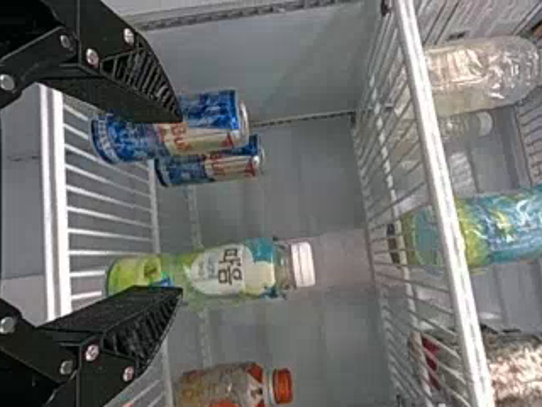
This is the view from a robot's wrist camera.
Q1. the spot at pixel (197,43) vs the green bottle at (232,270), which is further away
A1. the spot at pixel (197,43)

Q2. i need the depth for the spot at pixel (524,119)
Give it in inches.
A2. 22.2 in

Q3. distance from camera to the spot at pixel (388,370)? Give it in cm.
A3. 56.6 cm

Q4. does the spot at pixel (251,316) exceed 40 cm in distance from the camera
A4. yes

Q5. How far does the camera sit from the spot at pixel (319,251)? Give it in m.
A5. 0.586 m

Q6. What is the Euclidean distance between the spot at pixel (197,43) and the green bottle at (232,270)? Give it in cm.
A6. 22.9 cm

